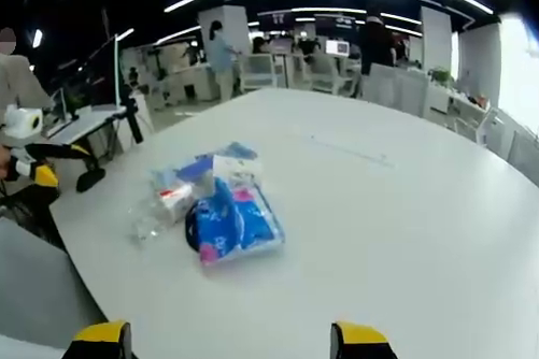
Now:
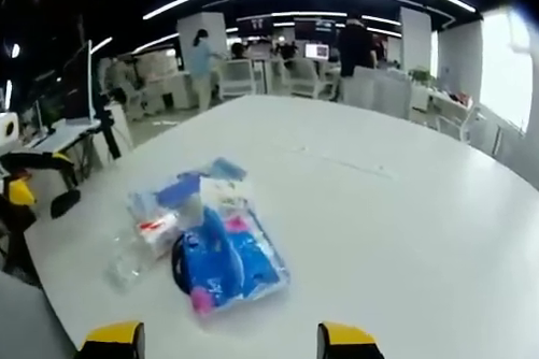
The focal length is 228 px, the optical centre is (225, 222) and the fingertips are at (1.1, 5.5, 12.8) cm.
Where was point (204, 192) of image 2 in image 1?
[216, 167]
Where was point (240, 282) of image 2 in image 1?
[240, 236]
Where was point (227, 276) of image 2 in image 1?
[231, 235]
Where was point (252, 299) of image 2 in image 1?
[249, 251]
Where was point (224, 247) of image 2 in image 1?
[230, 211]
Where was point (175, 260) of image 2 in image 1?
[188, 224]
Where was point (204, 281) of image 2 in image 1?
[211, 239]
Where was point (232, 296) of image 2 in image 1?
[233, 247]
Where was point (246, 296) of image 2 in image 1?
[244, 247]
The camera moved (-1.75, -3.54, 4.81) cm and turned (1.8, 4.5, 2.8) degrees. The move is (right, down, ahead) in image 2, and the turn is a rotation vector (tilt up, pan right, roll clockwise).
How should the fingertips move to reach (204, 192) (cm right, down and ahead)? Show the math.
Same point in image 1: (216, 167)
Lens distortion: too large to triangulate
Depth ≈ 31.6 cm
Right of the camera = (x - centre x) · depth / focal length = (204 - 225) · 31.6 / 228 = -2.9 cm
Down from the camera = (y - centre y) · depth / focal length = (192 - 222) · 31.6 / 228 = -4.2 cm
Offset = (right, down, depth) - fingertips = (-2.9, -4.2, 31.6) - (1.1, 5.5, 12.8) = (-4.0, -9.7, 18.8) cm
Between the fingers? no
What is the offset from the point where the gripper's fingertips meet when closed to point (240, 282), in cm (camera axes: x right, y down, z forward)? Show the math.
Same point in image 1: (240, 236)
Lens distortion: small
With the camera's turn undone = (240, 236) rotated by (-1.8, -4.5, -2.8) degrees = (223, 243)
Parallax in y = 243 - 282 = -39 px
Pixels from centre = 243 - 222 = 21 px
Depth = (focal length · move down - pixels from centre · move ahead) / parallax = (228 · (-3.54) - 21 · 4.81) / (-39) = (-807.12 - 101.01) / (-39) = -908.13 / (-39) = 23.3 cm
Right of the camera ≈ 1.6 cm
Down from the camera ≈ 6.3 cm
Offset = (right, down, depth) - fingertips = (1.6, 6.3, 23.3) - (1.1, 5.5, 12.8) = (0.5, 0.8, 10.5) cm
Between the fingers? no
